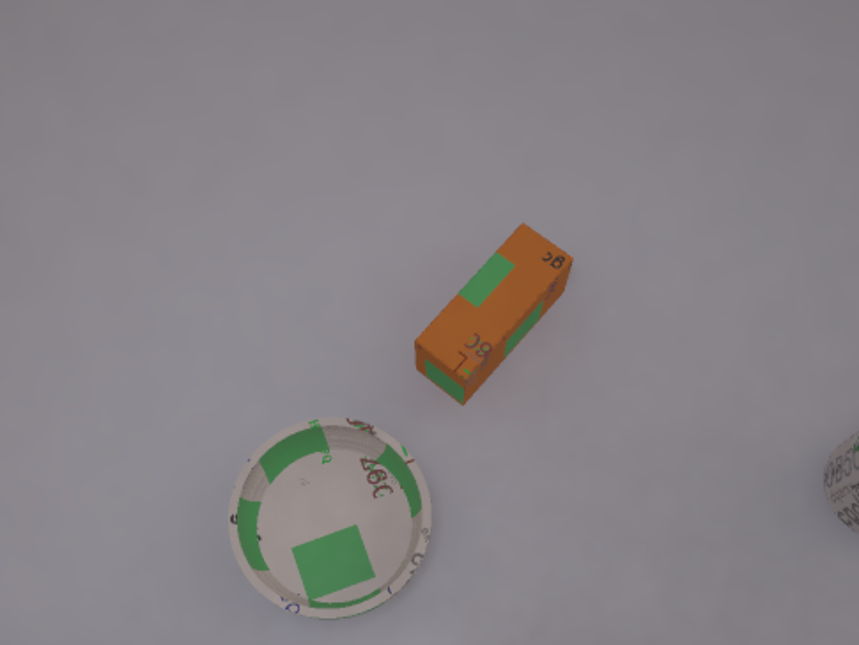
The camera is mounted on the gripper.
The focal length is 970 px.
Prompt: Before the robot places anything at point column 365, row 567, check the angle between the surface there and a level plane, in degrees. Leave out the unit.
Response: 0

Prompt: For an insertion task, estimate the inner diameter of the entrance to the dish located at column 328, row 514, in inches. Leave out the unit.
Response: 3

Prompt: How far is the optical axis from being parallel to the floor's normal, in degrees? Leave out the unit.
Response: 24

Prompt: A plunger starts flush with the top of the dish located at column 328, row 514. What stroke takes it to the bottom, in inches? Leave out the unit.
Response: 1

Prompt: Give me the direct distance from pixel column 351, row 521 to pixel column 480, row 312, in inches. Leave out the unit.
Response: 5

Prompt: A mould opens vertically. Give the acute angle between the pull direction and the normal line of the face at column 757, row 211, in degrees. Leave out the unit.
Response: 0

